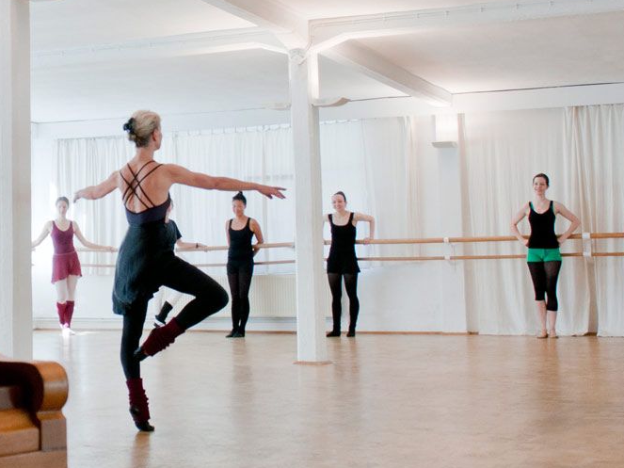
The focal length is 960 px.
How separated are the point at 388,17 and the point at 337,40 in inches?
16.8

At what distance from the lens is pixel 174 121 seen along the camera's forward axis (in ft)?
38.3

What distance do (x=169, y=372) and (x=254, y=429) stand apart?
107 inches

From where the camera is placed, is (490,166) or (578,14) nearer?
(578,14)

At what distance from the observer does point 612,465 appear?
3.41 m

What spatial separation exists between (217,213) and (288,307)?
1.44 metres

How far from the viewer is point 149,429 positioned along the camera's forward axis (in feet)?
14.8

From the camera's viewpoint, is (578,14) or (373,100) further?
(373,100)

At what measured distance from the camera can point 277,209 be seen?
11.0 metres

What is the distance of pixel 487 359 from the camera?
7.36 m

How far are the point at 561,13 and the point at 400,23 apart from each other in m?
1.16

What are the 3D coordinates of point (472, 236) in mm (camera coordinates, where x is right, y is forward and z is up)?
(1717, 10243, -30)

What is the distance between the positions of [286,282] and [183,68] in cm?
301

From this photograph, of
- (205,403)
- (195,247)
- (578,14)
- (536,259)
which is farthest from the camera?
(195,247)

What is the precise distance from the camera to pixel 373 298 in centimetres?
1065

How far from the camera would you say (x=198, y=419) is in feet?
15.9

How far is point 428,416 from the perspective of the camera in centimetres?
468

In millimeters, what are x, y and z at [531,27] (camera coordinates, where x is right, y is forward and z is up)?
(1688, 7347, 1588)

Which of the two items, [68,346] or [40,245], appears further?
[40,245]

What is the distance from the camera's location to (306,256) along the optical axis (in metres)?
7.23

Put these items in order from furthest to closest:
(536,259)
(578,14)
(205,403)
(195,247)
(195,247), (536,259), (578,14), (205,403)

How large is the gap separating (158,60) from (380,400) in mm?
4343

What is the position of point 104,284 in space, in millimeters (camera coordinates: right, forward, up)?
(-2583, 12140, -634)
